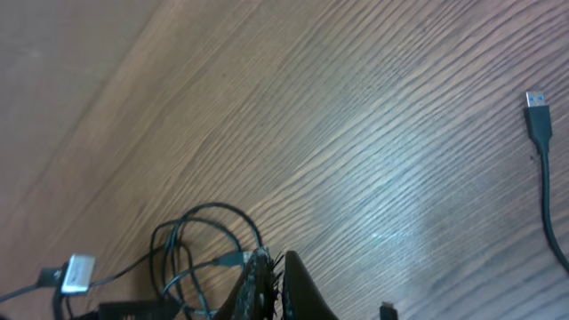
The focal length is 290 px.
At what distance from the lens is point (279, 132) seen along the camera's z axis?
1.121 feet

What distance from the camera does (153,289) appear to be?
420 millimetres

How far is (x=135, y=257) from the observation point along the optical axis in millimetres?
445

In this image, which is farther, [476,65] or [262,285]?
[476,65]

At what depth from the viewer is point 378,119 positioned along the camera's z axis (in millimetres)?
289

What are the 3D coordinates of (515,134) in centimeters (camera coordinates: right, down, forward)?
(19.2, -2.0, 23.5)

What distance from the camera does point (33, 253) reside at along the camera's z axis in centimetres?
60.3

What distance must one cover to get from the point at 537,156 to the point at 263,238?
269 millimetres

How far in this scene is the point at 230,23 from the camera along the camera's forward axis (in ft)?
1.29

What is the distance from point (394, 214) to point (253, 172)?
167 millimetres

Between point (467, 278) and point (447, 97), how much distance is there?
6.25 inches

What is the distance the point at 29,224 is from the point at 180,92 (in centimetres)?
50.1

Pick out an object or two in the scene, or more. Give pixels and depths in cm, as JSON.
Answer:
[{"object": "silvery plug", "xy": [79, 272], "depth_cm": 31.2}]

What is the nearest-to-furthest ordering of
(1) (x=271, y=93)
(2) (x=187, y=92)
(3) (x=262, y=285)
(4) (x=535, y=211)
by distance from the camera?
1. (3) (x=262, y=285)
2. (4) (x=535, y=211)
3. (1) (x=271, y=93)
4. (2) (x=187, y=92)

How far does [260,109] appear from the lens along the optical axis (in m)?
0.36

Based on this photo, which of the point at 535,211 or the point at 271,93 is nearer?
the point at 535,211

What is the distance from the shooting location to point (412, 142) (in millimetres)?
272

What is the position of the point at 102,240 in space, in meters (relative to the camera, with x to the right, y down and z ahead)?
(-0.307, 0.140, 0.490)
